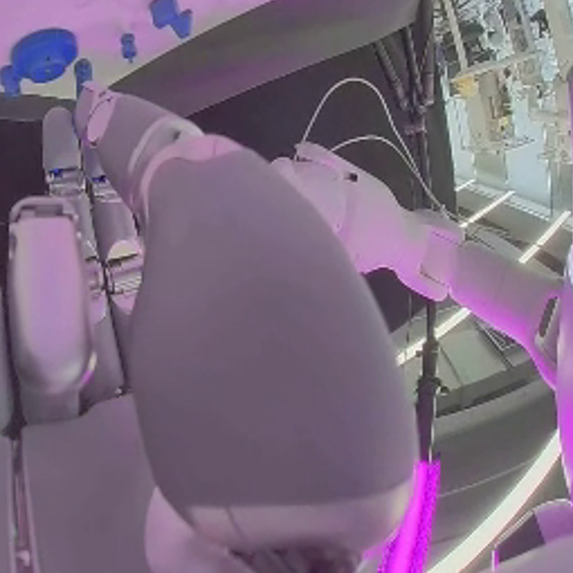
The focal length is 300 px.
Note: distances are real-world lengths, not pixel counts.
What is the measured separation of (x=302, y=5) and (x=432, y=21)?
472 mm

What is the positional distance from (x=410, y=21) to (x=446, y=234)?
0.391m

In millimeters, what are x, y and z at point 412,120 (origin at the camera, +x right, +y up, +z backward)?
(334, 306, -707)

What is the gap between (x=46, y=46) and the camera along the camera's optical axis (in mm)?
148

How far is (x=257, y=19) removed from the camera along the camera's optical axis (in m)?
0.310

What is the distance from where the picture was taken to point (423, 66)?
0.646 metres

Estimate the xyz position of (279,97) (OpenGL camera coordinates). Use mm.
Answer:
(0, 347, -659)

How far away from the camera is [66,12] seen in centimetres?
14.0

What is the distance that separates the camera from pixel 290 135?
26.98 inches

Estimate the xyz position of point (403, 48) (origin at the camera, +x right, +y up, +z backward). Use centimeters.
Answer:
(34.0, 46.0, -68.7)

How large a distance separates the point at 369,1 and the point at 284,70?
277mm

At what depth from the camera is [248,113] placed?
66.3cm

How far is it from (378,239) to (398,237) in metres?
0.056

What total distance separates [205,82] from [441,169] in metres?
1.146

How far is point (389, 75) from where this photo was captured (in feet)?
2.215

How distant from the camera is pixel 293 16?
34.0 centimetres

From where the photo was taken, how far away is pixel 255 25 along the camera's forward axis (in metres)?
0.326
